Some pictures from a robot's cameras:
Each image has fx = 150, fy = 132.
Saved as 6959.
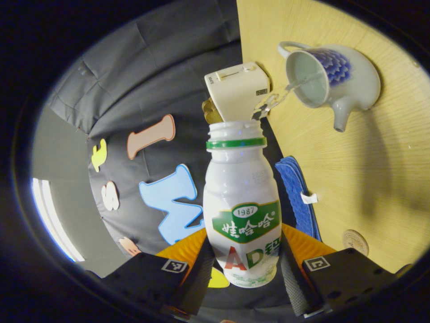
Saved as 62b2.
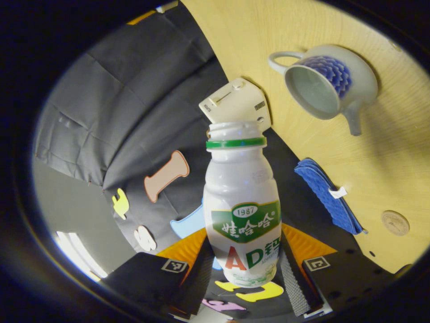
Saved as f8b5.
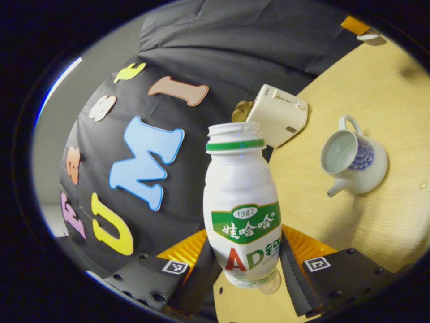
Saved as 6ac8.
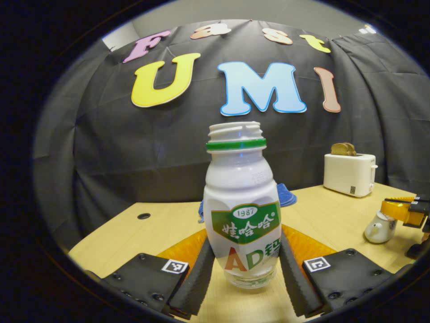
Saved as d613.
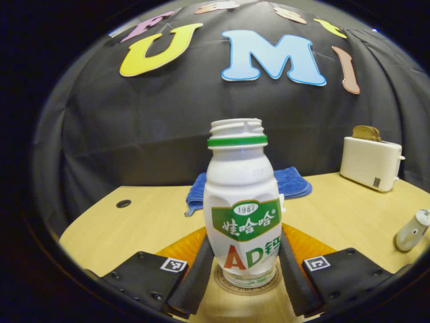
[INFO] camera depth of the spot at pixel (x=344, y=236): 0.139 m
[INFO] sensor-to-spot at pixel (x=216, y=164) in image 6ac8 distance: 0.089 m
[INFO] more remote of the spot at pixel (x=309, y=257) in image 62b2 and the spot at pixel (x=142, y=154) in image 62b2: The spot at pixel (x=142, y=154) in image 62b2
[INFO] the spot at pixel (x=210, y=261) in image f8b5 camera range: 0.080 m
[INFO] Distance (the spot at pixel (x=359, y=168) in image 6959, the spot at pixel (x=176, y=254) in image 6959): 0.258 m
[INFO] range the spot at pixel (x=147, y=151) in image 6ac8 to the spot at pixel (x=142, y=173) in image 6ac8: 0.106 m
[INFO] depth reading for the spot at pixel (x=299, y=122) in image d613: 0.387 m
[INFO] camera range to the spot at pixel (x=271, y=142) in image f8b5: 0.470 m
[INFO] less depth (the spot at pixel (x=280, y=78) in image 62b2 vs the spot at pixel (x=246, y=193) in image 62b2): The spot at pixel (x=246, y=193) in image 62b2
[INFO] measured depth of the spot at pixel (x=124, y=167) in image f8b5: 0.548 m
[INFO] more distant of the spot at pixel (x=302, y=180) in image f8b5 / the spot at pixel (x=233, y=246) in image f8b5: The spot at pixel (x=302, y=180) in image f8b5
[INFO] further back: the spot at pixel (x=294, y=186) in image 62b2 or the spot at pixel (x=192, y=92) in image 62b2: The spot at pixel (x=192, y=92) in image 62b2
